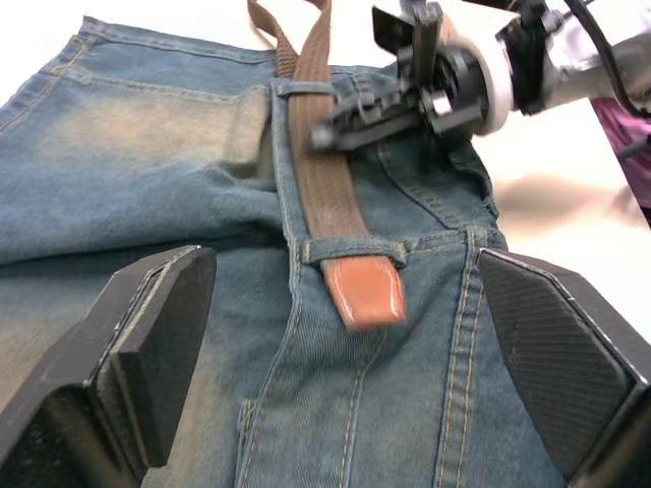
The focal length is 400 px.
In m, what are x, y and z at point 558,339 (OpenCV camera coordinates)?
(0.041, 0.017, 0.070)

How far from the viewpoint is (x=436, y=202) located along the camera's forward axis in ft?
0.779

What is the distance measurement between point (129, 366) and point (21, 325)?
0.559 feet

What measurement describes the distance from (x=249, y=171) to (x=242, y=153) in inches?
0.48

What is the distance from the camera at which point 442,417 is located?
17.1 cm

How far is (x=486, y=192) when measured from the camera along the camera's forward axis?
0.801 ft

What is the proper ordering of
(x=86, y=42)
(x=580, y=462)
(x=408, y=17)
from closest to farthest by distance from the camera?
(x=580, y=462)
(x=408, y=17)
(x=86, y=42)

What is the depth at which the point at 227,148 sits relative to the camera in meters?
0.239

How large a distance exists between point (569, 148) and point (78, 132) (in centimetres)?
36.8

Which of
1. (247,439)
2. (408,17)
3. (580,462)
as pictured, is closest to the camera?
(580,462)

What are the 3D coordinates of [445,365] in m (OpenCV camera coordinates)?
(0.056, 0.057, 0.186)

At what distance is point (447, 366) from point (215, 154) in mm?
172

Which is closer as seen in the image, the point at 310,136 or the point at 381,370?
the point at 381,370

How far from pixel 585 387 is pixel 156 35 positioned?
358mm

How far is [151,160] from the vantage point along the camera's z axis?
0.231 metres

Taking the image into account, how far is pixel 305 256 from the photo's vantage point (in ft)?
0.598

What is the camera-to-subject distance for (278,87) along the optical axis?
0.270m

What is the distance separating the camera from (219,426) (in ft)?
0.550

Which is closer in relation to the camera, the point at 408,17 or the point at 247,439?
the point at 247,439

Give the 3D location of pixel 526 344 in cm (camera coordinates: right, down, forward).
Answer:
(4.0, 2.0, 8.0)

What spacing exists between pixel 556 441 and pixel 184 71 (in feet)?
1.011

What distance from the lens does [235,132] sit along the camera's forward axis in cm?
25.1

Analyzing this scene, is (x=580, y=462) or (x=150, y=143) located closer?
(x=580, y=462)
